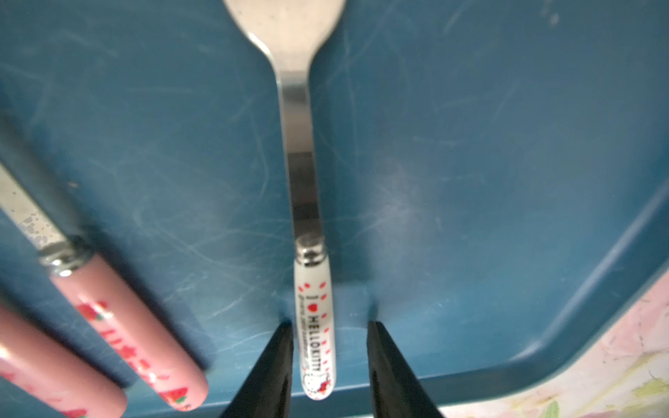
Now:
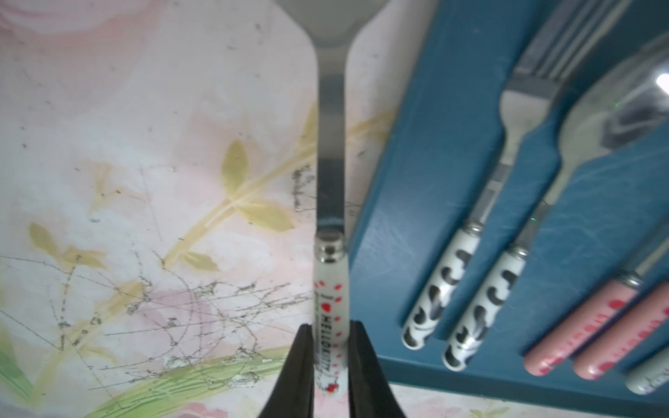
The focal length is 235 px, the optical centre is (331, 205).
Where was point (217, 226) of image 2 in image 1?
out of view
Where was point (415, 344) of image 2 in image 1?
out of view
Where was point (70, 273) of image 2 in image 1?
out of view
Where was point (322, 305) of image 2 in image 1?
moved
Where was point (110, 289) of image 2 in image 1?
out of view
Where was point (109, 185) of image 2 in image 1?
out of view
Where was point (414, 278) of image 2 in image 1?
out of view
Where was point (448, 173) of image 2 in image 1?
out of view
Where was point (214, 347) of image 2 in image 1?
out of view
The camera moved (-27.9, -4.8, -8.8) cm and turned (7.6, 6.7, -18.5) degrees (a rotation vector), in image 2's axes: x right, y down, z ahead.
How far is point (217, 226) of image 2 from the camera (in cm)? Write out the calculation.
Match in image 1: out of view, so can't triangulate
Depth by eye ≈ 12.6 cm
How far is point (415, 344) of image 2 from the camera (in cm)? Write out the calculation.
Match in image 1: out of view, so can't triangulate
Depth by eye ≈ 14.4 cm
